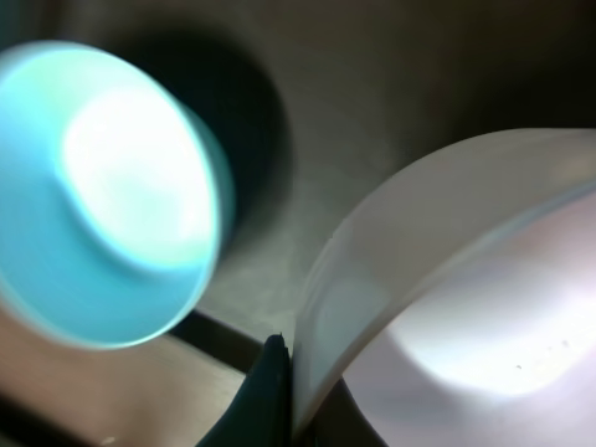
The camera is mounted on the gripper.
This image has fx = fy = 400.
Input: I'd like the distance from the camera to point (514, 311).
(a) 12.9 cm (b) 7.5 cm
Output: (a) 12.9 cm
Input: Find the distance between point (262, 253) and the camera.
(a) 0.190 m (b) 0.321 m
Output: (a) 0.190 m
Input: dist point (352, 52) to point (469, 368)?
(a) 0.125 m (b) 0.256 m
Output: (a) 0.125 m
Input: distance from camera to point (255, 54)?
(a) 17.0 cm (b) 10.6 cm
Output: (a) 17.0 cm
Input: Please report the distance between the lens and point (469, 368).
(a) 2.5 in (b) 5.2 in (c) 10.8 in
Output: (b) 5.2 in
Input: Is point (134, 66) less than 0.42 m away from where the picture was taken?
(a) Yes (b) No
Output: (a) Yes
